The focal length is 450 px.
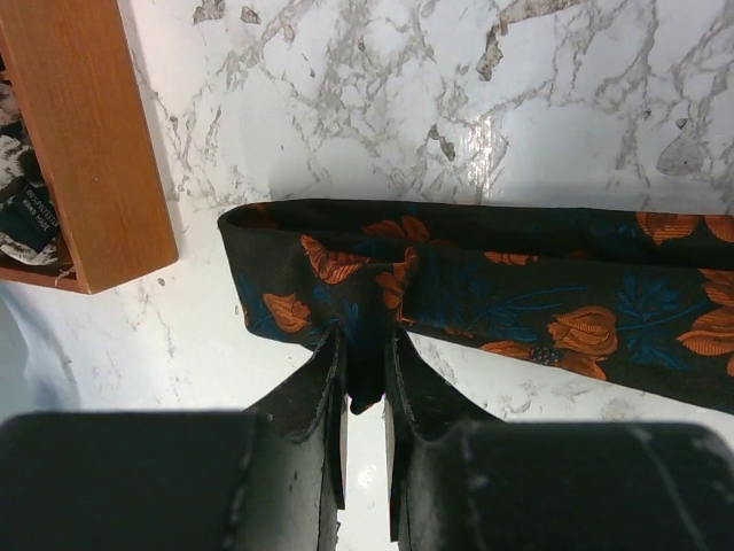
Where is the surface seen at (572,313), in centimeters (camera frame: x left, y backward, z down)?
(-6.1, -13.6, 1.1)

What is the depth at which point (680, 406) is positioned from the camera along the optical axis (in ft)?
0.476

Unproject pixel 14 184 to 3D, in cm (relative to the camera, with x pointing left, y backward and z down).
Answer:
(13.9, -17.2, -3.6)

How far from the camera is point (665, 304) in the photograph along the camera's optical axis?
12.3 cm

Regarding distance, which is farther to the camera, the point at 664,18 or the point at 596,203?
the point at 596,203

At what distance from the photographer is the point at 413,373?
98 millimetres

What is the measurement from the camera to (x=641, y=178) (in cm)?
12.8

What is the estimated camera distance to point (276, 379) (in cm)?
23.2

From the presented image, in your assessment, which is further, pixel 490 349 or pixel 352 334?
pixel 490 349

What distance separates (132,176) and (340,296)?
13.8 cm

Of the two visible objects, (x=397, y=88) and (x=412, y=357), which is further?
(x=397, y=88)

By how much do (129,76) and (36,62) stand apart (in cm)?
3.7

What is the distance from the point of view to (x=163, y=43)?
0.188 meters

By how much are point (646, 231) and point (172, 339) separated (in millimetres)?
242

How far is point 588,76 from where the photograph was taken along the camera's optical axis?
0.125 m

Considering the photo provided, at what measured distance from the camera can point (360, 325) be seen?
125 mm

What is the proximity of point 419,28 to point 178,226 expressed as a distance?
0.491ft
